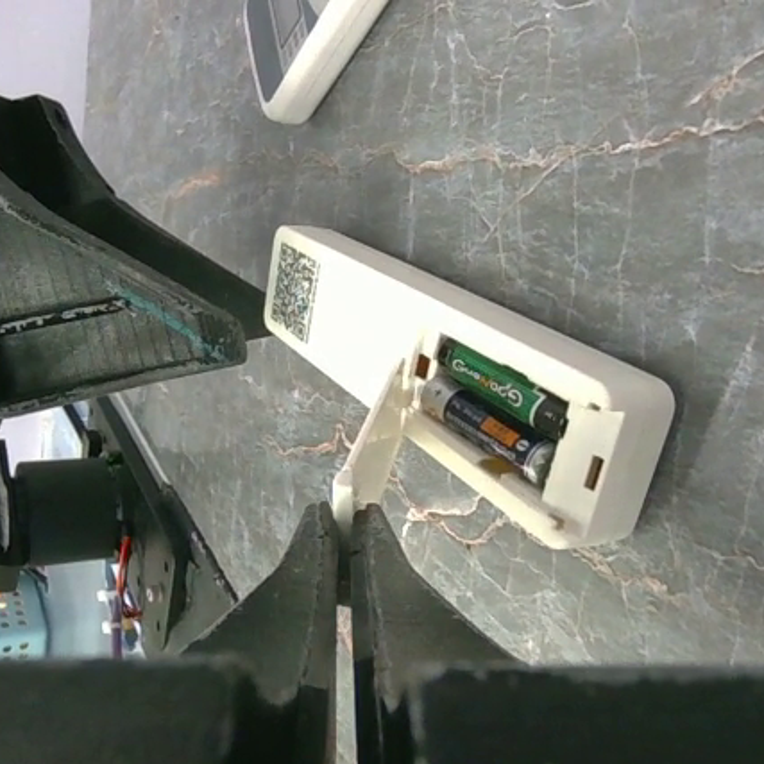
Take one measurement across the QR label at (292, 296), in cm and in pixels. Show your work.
Real size ≈ 2.5 cm
Edge pixels: (288, 329), (300, 251)
Size in the image = √((300 − 288)² + (329 − 251)²) = 79 px
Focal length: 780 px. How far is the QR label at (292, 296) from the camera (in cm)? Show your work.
Distance from the camera = focal length × real size ÷ size in the image = 780 × 2.5 ÷ 79 = 24.7 cm
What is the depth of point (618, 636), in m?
0.164
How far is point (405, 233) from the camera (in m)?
0.225
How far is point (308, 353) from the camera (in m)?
0.234
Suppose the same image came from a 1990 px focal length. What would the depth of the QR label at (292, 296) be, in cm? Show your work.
Distance from the camera = focal length × real size ÷ size in the image = 1990 × 2.5 ÷ 79 = 63.0 cm
